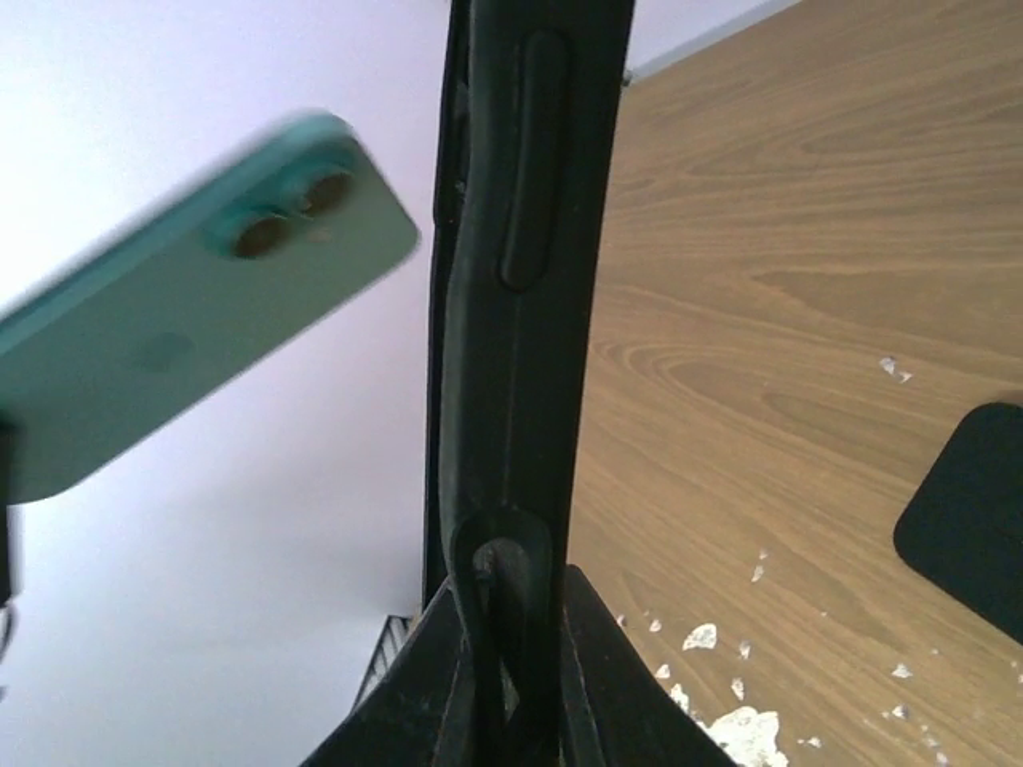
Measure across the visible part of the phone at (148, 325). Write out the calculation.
True size ≈ 10.5 cm
Edges: (10, 422), (376, 168)
Size in the image = √((376 − 10)² + (422 − 168)²) = 446 px
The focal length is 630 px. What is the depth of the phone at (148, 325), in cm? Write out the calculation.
Distance = focal length × true size ÷ size in the image = 630 × 10.5 ÷ 446 = 14.8 cm
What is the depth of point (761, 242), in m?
0.41
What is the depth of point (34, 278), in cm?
60.1
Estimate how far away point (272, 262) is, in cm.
15.1
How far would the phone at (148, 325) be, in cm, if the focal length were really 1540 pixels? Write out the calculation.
Distance = focal length × true size ÷ size in the image = 1540 × 10.5 ÷ 446 = 36.3 cm
